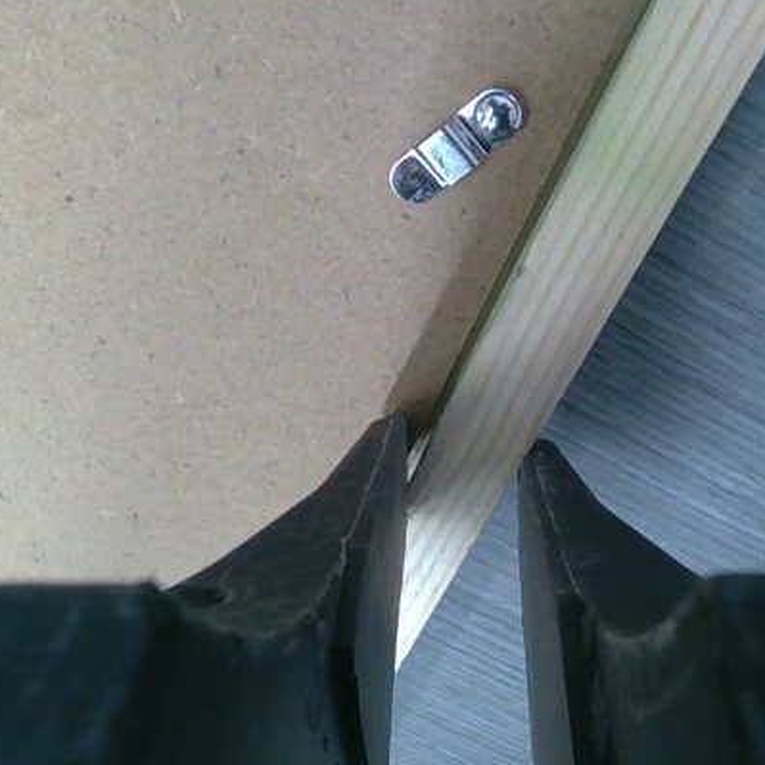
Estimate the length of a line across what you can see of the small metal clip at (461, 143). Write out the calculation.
Physical span ≈ 2.4 cm
Edge pixels: (399, 194), (516, 98)
Apparent span = √((516 - 399)² + (194 - 98)²) = 151 px
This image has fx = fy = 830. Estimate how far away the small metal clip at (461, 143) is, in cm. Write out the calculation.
Depth = focal length · physical span / apparent span = 830 · 2.4 / 151 = 13.2 cm
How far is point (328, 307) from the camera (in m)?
0.146
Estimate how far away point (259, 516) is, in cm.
17.0
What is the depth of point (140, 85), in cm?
13.2
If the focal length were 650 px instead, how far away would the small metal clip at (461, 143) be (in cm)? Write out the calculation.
Depth = focal length · physical span / apparent span = 650 · 2.4 / 151 = 10.3 cm
